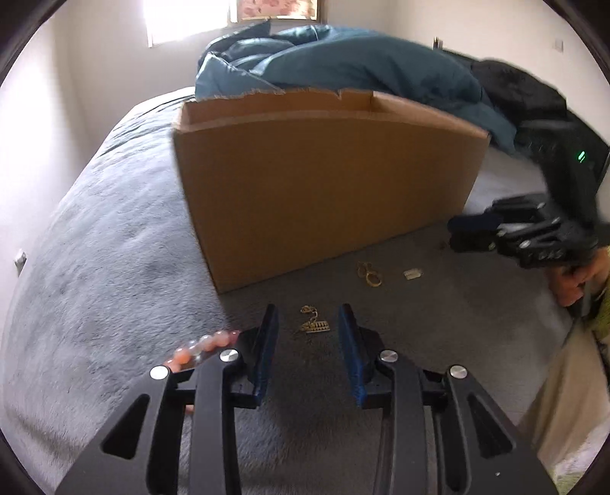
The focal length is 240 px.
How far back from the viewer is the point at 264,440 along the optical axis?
9.0 cm

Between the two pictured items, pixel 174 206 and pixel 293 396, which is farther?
pixel 174 206

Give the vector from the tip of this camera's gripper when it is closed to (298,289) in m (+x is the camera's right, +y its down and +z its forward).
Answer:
(-0.004, -0.014, 0.030)

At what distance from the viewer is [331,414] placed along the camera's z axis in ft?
0.333

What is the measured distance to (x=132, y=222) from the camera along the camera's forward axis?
0.679 feet

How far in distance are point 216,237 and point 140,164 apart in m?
0.356

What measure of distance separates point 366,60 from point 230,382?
649mm

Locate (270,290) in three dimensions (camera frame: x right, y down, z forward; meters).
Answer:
(-0.024, 0.022, 0.159)

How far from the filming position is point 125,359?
11.0 cm

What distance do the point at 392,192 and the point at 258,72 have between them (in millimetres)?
527

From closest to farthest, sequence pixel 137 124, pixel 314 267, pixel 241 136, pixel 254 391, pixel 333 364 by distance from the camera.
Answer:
pixel 254 391 → pixel 241 136 → pixel 333 364 → pixel 314 267 → pixel 137 124

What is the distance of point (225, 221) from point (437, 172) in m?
0.171

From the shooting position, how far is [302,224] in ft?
0.479

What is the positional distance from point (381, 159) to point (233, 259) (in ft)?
0.368

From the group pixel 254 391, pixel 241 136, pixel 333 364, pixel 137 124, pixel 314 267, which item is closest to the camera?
pixel 254 391

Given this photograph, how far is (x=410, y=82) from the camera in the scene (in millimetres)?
471

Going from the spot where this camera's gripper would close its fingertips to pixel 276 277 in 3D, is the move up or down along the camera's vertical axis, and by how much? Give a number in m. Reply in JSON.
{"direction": "up", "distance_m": 0.021}

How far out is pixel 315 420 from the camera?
0.325 feet

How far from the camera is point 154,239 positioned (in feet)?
0.621

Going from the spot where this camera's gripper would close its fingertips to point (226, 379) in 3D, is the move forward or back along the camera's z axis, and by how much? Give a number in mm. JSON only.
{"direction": "back", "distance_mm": 63}

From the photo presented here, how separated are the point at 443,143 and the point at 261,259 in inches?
6.47

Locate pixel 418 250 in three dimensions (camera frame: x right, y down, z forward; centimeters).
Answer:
(10.1, -0.7, 19.4)

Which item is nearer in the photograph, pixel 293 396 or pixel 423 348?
pixel 293 396

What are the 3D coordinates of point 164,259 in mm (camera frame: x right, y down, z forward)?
(-118, 1, 173)

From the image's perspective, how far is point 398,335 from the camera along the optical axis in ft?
0.448

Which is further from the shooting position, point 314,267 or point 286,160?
point 314,267

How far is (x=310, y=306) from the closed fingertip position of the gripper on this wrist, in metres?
0.021
